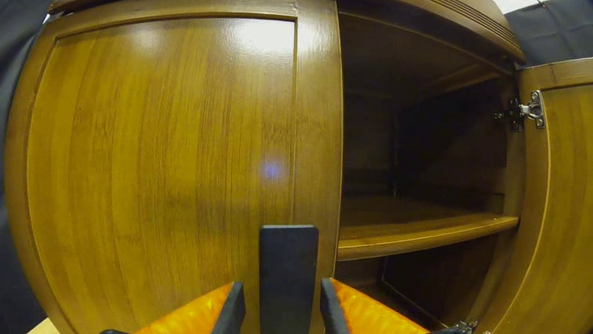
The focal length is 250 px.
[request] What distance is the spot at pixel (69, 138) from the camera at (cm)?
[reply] roughly 12.6 cm
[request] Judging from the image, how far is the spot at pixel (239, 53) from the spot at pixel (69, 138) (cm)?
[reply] roughly 14.8 cm
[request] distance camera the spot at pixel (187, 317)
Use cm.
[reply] roughly 8.6 cm
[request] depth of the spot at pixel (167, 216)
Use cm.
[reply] roughly 14.9 cm
